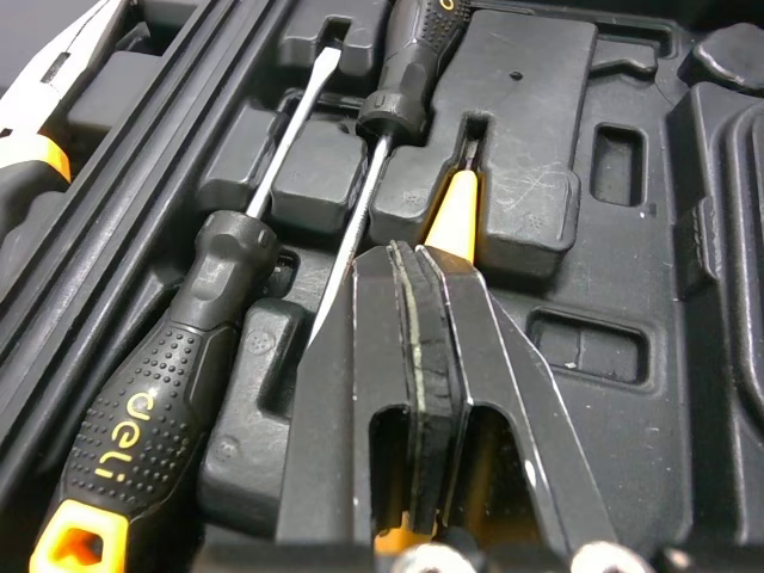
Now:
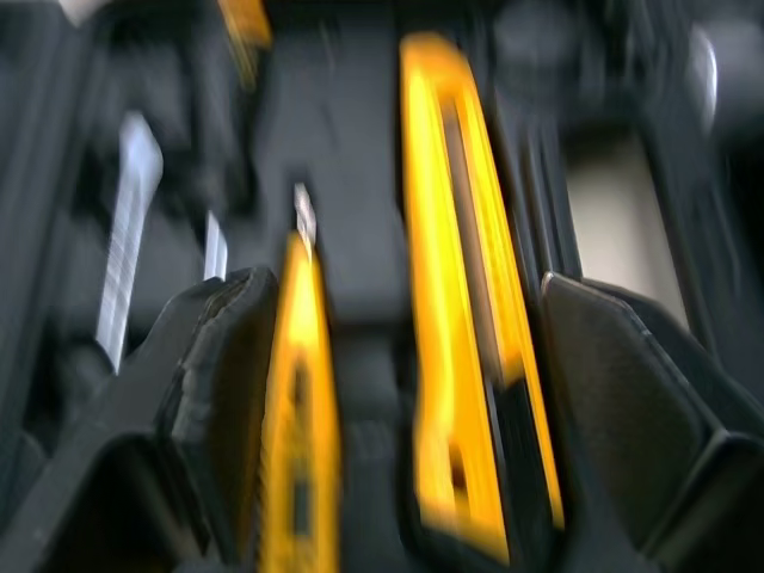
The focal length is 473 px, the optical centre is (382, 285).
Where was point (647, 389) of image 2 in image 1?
on the gripper
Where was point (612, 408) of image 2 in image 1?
on the gripper
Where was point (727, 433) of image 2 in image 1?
on the gripper
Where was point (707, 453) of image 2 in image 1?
on the gripper
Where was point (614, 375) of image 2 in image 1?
on the gripper
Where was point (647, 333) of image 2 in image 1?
on the gripper
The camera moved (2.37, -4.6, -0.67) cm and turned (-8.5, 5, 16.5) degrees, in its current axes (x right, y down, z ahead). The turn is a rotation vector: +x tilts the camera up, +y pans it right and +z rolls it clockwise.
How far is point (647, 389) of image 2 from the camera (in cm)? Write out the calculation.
Same point in image 1: it moves with the camera, so can't triangulate
Depth by eye ≈ 6.6 cm
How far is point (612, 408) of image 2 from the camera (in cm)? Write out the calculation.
Same point in image 1: it moves with the camera, so can't triangulate
Depth by eye ≈ 7.4 cm
